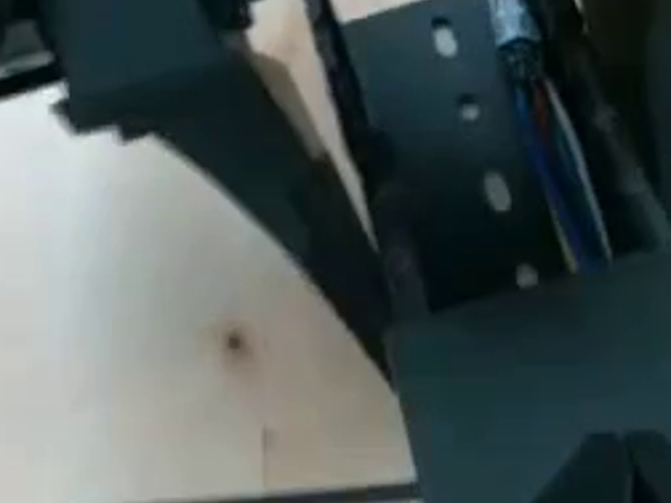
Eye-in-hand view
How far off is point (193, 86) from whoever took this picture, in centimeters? 15.0 centimeters
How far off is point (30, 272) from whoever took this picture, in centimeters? 28.8 centimeters
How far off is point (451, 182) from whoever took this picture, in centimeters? 16.4 centimeters
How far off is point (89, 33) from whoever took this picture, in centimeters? 14.8 centimeters
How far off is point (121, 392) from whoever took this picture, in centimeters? 25.2 centimeters
